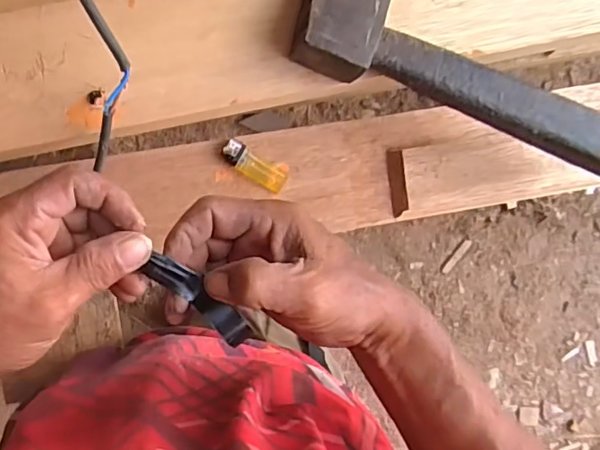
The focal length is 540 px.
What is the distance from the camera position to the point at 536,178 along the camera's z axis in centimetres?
60.2

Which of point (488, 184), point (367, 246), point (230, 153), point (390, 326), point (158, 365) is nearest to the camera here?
point (390, 326)

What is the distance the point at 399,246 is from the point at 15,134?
114.2 cm

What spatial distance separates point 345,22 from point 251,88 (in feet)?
0.28

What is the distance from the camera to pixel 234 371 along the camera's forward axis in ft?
1.32

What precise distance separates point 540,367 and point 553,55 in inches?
46.79

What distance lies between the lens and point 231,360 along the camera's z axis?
423 mm

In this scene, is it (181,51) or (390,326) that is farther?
(181,51)

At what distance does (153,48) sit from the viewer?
16.62 inches

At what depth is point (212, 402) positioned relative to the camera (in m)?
0.35

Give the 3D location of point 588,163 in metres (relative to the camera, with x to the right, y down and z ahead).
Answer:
(0.230, -0.047, 0.517)

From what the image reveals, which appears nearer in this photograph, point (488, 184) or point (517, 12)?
point (517, 12)

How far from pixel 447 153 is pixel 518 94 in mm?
98

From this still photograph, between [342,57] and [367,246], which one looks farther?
[367,246]

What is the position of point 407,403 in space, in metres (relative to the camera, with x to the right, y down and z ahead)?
(0.063, 0.113, 0.351)

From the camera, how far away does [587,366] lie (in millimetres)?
1624

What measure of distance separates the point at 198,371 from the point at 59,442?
0.383 ft

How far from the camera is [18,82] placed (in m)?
0.40

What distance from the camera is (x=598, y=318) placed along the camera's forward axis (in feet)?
5.39

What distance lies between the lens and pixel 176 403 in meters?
0.34

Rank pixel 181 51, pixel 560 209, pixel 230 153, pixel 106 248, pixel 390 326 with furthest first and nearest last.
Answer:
1. pixel 560 209
2. pixel 230 153
3. pixel 181 51
4. pixel 390 326
5. pixel 106 248

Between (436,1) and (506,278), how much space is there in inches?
46.06

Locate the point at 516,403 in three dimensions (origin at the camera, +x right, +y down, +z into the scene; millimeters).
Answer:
(557, 487, 1574)
